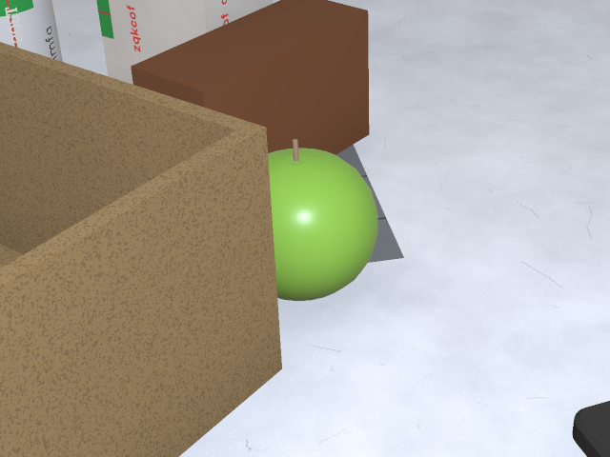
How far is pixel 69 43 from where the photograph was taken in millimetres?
806

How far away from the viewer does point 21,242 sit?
54.7cm

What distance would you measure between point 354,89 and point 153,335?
0.282m

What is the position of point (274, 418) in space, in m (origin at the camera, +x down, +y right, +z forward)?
(0.080, -0.013, 0.443)

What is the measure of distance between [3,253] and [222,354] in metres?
0.180

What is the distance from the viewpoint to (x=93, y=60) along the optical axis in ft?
2.545

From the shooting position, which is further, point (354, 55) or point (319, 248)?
point (354, 55)

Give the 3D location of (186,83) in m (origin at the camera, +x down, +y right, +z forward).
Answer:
(-0.074, -0.060, 0.538)

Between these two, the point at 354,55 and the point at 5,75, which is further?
the point at 354,55

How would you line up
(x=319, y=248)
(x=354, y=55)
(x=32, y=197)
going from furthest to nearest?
(x=354, y=55) > (x=32, y=197) > (x=319, y=248)

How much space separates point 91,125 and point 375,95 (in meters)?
0.284

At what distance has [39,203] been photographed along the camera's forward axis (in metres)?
0.518

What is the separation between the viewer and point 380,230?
0.563 meters

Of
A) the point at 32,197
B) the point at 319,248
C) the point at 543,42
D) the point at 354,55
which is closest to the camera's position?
the point at 319,248

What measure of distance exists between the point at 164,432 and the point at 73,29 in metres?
0.497

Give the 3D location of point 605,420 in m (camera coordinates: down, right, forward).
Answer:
(0.076, 0.119, 0.417)

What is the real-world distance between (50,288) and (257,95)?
248mm

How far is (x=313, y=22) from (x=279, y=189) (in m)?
0.163

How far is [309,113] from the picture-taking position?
60.3cm

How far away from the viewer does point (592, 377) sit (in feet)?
1.499

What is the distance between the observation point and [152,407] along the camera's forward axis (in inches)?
15.82

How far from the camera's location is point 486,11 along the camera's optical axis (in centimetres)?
82.6

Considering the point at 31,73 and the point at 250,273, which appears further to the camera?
the point at 31,73
